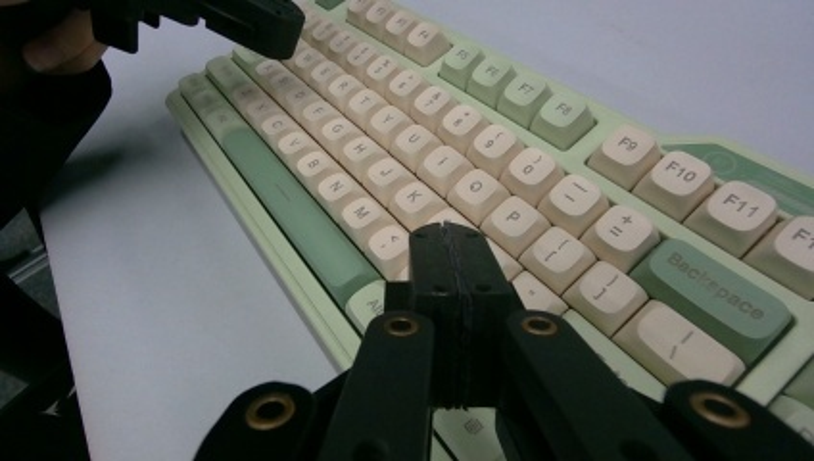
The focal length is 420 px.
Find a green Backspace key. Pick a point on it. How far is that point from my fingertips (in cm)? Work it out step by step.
Where the fingertips would meet: at (439, 254), depth ~ 11.2 cm
Green Backspace key: at (717, 287), depth ~ 11.5 cm
Forward = object depth - fingertip depth = 11.5 - 11.2 = 0.3 cm
Right of the fingertips ~ 7.7 cm
Down from the fingertips ~ 0.9 cm
Total distance = sqrt(forward**2 + right**2 + down**2) = sqrt(0.3**2 + 7.7**2 + 0.9**2) = 7.8 cm
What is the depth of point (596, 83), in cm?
21.8
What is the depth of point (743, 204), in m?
0.123
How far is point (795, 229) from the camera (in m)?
0.115
